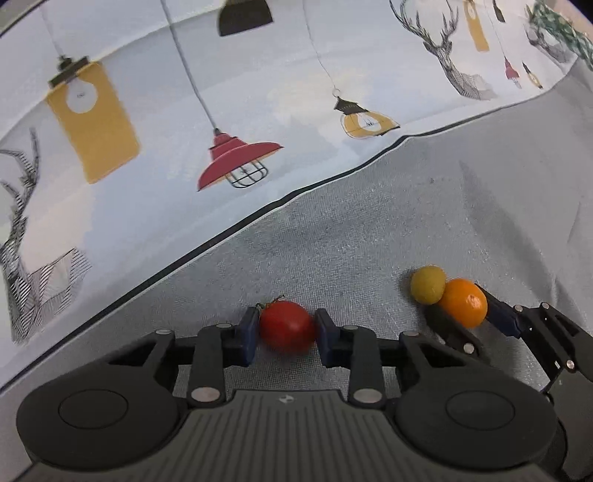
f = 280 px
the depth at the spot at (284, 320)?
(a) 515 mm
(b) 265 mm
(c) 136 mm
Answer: (c)
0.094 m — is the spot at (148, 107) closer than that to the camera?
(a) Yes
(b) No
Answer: (b)
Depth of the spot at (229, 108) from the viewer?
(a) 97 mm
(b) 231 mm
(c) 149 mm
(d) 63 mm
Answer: (b)
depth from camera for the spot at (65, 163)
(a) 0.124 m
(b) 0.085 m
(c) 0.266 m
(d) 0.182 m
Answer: (d)
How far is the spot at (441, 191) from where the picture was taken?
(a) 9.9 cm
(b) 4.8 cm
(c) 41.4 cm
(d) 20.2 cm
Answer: (d)
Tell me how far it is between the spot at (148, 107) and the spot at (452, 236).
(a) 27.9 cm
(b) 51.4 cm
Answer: (a)
